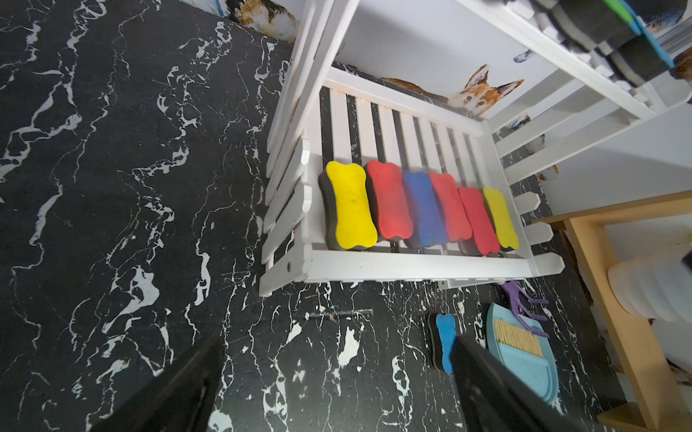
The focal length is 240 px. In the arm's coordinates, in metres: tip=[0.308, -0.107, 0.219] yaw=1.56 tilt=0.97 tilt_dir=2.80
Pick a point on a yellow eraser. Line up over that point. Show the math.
Yellow eraser: pixel (508, 237)
Going straight down, the gripper lands at: (257, 336)
Offset right in the image ≈ 0.238 m
Offset up in the image ≈ 0.094 m
Image right, in the arm's axes = (cos(yaw), sin(yaw)) = (cos(1.56), sin(1.56)) = (0.011, 1.000)
Image up, in the arm's axes = (-sin(yaw), cos(yaw)) = (-1.000, 0.011)
Move = offset right × image right + offset up × image up = 0.238 × (0.011, 1.000) + 0.094 × (-1.000, 0.011) = (-0.091, 0.239) m
Target = tip + move = (0.308, -0.107) + (-0.091, 0.239) = (0.217, 0.132) m
Length of the move = √((-0.091)² + 0.239²) = 0.256 m
Lined up already (within 0.02 m)? 0.256 ≥ 0.02, so no
